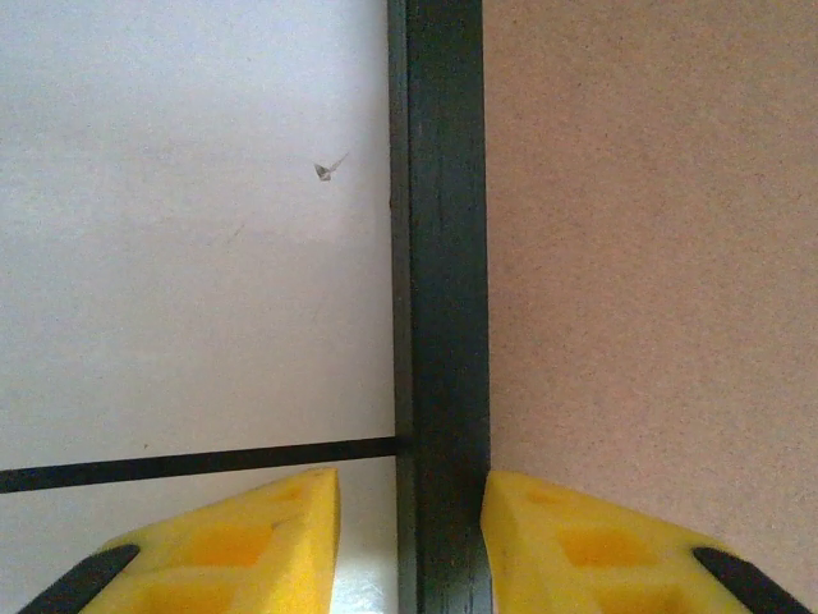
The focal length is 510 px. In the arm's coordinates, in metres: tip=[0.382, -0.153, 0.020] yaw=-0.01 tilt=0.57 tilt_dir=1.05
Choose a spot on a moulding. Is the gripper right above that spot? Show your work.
Moulding: pixel (441, 256)
Where the gripper would land: (414, 494)
Gap right in the picture ≈ 0.006 m
Gap up in the picture ≈ 0.044 m
Picture right, in the arm's axes = (cos(yaw), sin(yaw)) = (cos(-0.01), sin(-0.01)) = (1.000, -0.010)
Picture up, in the arm's axes = (-sin(yaw), cos(yaw)) = (0.010, 1.000)
Move = gap right * picture right + gap up * picture up = 0.006 * (1.000, -0.010) + 0.044 * (0.010, 1.000) = (0.006, 0.044) m
Target = tip + move = (0.382, -0.153) + (0.006, 0.044) = (0.388, -0.109) m
Length of the move = sqrt(0.006^2 + 0.044^2) = 0.044 m
Lined up (within 0.02 m)? 0.044 >= 0.02, so no
